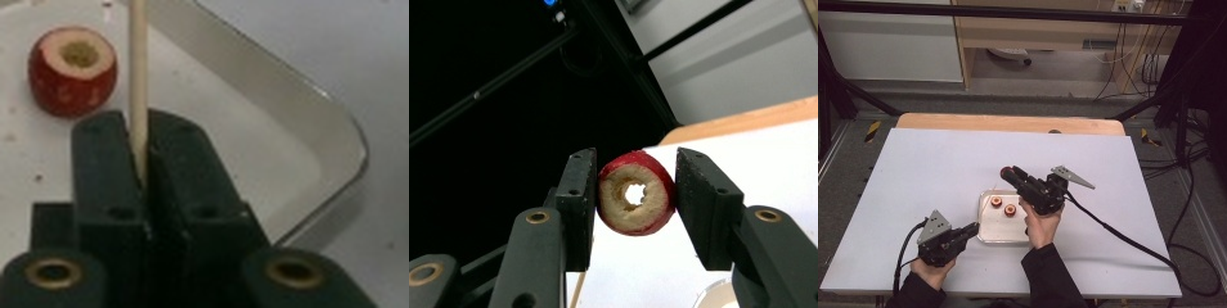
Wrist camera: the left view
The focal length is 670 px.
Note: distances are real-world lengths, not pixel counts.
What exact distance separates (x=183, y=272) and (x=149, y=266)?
0.01 meters

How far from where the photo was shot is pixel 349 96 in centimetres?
28.7

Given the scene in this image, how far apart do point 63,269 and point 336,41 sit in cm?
26.2

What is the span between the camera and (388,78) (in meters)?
0.30

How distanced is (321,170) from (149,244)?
16.4cm

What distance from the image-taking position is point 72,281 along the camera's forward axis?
6.9 centimetres

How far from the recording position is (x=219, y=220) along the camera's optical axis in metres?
0.08

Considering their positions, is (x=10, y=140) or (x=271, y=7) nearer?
(x=10, y=140)

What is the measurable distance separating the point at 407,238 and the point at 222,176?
0.16 metres

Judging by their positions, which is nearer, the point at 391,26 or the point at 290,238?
the point at 290,238

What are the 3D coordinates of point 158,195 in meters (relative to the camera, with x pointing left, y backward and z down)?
(0.006, -0.090, 0.006)

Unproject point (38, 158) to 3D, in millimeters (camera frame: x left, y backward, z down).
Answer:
(52, -203, 2)

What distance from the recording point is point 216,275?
0.08m

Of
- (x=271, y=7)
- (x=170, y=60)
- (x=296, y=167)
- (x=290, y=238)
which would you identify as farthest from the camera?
(x=271, y=7)

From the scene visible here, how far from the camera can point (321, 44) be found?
1.016 feet

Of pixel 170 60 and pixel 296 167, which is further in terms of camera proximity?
pixel 170 60

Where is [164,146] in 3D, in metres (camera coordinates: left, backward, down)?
(0.006, -0.096, -0.001)

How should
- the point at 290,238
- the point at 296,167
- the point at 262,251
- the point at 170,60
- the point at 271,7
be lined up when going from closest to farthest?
the point at 262,251, the point at 290,238, the point at 296,167, the point at 170,60, the point at 271,7

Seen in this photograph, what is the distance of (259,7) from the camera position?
318 millimetres

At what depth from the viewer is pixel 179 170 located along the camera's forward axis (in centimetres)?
9.0

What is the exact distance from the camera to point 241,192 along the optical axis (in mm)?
223

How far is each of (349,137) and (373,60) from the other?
0.09m

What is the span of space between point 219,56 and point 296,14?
7.6cm
